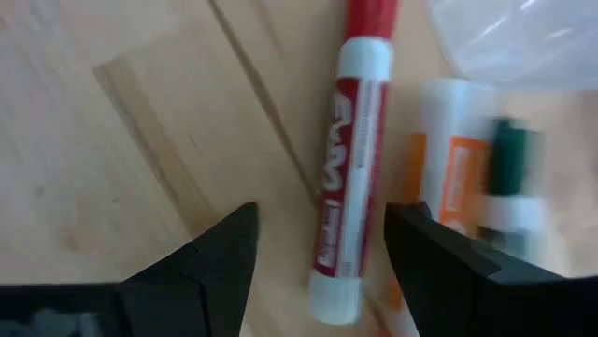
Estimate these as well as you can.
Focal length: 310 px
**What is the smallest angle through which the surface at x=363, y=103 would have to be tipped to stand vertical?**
86°.

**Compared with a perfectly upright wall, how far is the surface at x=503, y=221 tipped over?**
70°.

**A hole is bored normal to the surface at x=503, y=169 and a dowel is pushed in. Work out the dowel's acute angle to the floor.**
49°.

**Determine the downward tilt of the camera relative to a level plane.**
79°.

